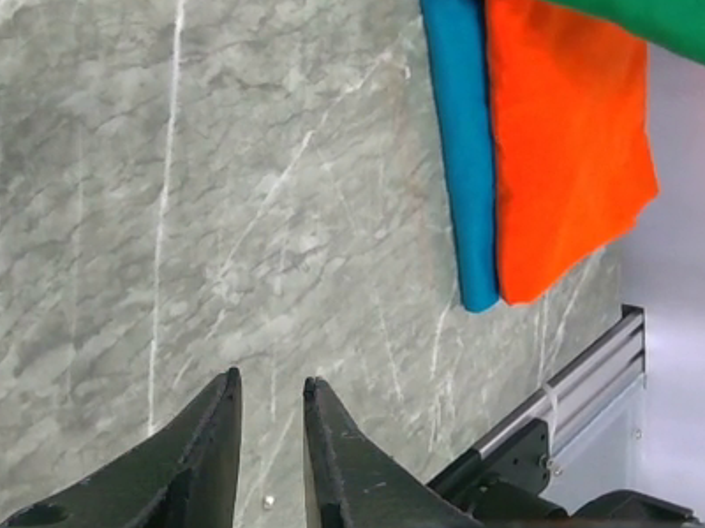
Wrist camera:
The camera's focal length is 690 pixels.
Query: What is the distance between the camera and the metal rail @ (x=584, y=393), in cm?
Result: Somewhere near 64.3 cm.
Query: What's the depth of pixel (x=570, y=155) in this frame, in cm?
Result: Estimated at 44.3 cm.
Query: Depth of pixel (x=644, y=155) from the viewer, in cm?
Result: The camera is 56.0 cm from pixel (x=644, y=155).
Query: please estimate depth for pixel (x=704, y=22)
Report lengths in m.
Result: The depth is 0.335 m.
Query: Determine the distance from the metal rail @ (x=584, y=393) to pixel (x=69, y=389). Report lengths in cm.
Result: That's roughly 49.0 cm.
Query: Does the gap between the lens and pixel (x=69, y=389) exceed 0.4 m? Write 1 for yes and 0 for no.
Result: 0
